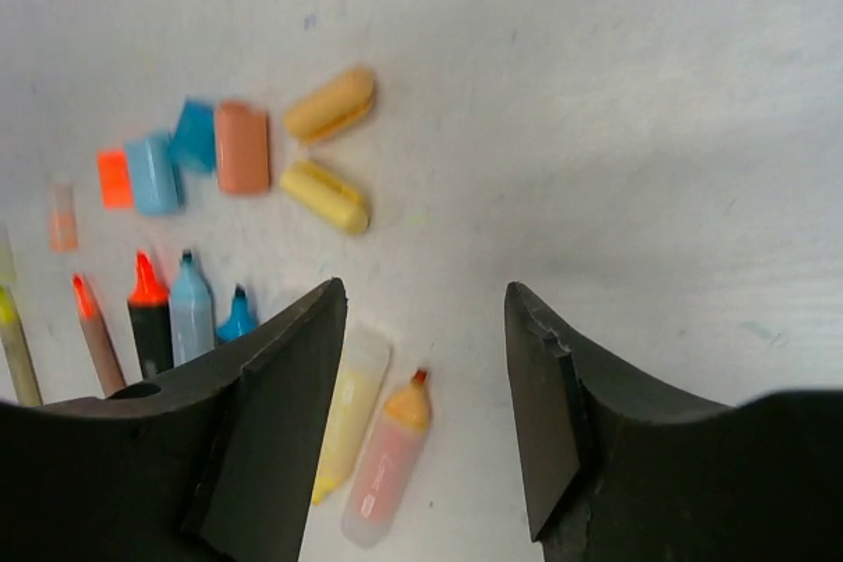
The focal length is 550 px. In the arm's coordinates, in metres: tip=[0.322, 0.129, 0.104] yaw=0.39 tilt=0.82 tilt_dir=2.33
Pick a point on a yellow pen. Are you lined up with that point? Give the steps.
Yellow pen: at (10, 325)
Spot straight below the gripper: (510, 247)
Error right in the picture ~ -0.334 m
Error up in the picture ~ -0.071 m
Picture right, in the arm's axes = (cos(yaw), sin(yaw)) = (cos(0.39), sin(0.39)) = (0.925, 0.380)
Picture up, in the arm's axes = (-sin(yaw), cos(yaw)) = (-0.380, 0.925)
Move = error right * picture right + error up * picture up = -0.334 * (0.925, 0.380) + (-0.071) * (-0.380, 0.925) = (-0.282, -0.193) m
Goal = tip + move = (0.322, 0.129) + (-0.282, -0.193) = (0.040, -0.064) m
Distance to move = sqrt((-0.282)**2 + (-0.193)**2) = 0.342 m
Lined up (within 0.02 m)? 0.342 >= 0.02, so no
